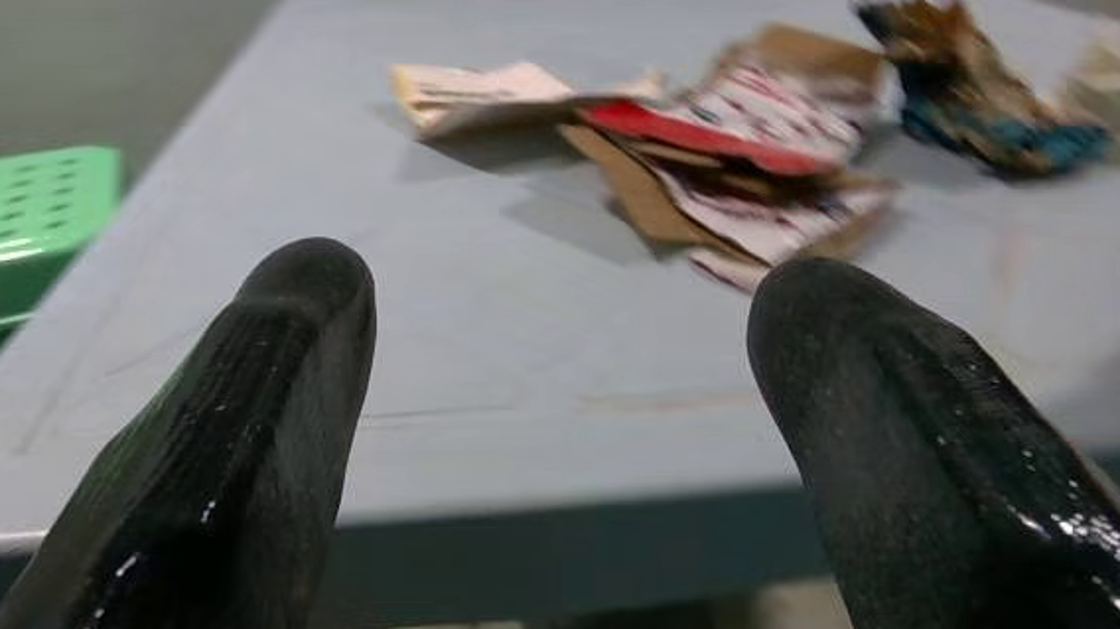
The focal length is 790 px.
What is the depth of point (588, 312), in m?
0.270
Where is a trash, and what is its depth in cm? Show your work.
Position in the image: (969, 107)
Opposite edges: (863, 4), (1052, 172)
Size in pixels = √((1052 - 863)² + (172 - 4)²) = 253 px
True size ≈ 12.0 cm
Distance from the camera = focal length × true size / size in pixels = 790 × 12.0 / 253 = 37.5 cm
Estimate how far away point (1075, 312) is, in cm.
26.9
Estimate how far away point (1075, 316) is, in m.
0.267
